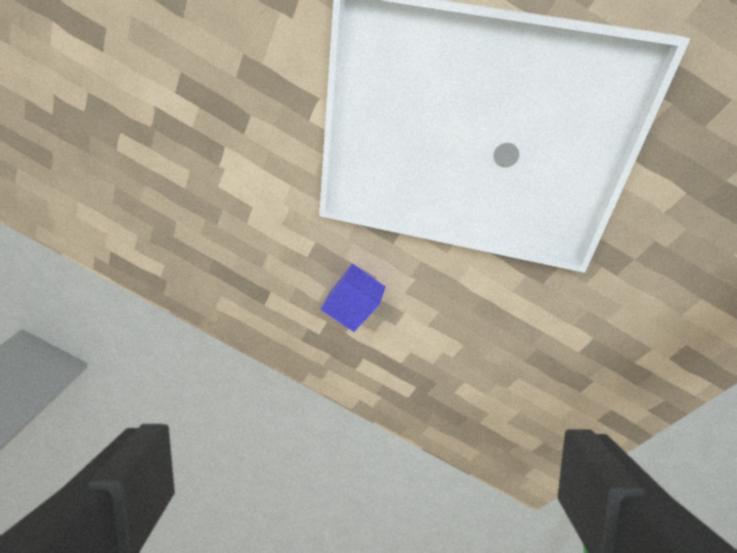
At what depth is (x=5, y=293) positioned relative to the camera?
77.63 inches

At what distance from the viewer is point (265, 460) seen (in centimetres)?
219.3

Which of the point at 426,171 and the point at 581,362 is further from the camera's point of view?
the point at 581,362

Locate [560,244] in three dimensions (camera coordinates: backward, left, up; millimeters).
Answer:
(-398, -162, 27)

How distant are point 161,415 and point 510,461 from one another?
6.669 ft

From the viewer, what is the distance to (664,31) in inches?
12.11

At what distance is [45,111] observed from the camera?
44.5 centimetres

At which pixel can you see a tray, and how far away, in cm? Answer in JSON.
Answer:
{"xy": [475, 97], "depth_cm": 35.2}

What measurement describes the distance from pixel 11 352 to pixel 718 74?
2.453 m

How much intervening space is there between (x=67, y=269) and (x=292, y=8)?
1.841m

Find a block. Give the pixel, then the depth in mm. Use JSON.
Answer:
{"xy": [353, 298], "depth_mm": 442}

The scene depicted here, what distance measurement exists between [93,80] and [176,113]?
80mm

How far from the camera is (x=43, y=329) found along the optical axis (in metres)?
2.044

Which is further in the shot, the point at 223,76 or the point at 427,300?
the point at 427,300

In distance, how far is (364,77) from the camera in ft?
1.187

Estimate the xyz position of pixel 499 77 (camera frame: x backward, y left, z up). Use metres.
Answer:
(-0.341, -0.095, 0.144)

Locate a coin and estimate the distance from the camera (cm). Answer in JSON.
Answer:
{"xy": [506, 155], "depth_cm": 36.7}

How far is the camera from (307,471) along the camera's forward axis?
2166 millimetres

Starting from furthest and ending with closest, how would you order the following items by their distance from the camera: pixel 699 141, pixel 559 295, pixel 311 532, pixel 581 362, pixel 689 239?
pixel 311 532 → pixel 581 362 → pixel 559 295 → pixel 689 239 → pixel 699 141

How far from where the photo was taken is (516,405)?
509 mm
